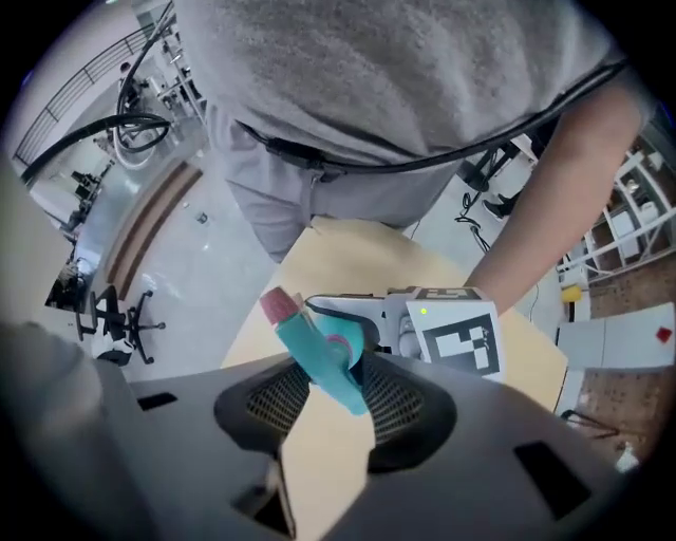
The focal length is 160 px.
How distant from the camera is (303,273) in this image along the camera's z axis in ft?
1.064

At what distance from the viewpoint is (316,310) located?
201 millimetres

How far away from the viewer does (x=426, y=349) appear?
11.6 cm
